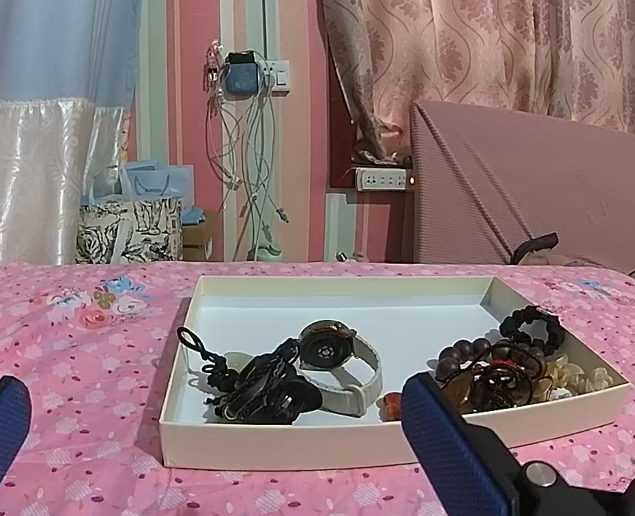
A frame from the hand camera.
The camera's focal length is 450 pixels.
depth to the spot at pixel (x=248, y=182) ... 1222 mm
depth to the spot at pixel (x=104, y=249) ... 766 mm
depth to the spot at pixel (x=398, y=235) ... 1330 mm
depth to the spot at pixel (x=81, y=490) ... 192 mm
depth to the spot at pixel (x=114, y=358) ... 325 mm
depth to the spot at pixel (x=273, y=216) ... 1249 mm
